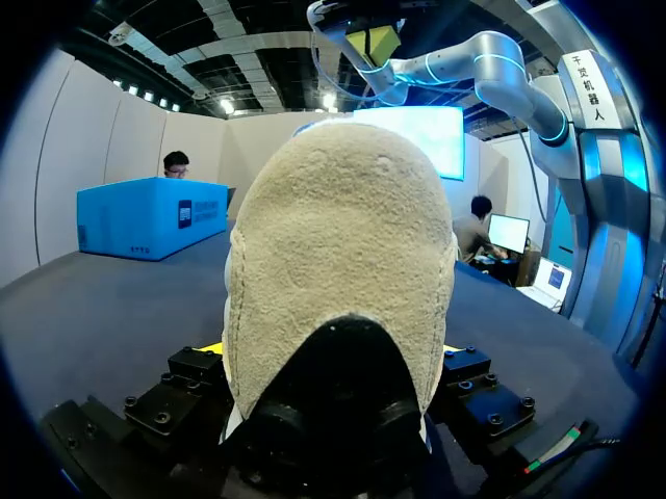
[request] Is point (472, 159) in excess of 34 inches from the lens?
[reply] Yes.
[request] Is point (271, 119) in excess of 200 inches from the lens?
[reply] No.
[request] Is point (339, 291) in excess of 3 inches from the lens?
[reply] No.
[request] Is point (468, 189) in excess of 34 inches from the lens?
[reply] Yes.
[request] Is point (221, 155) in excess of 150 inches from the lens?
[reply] No.
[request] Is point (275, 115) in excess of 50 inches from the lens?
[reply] Yes.
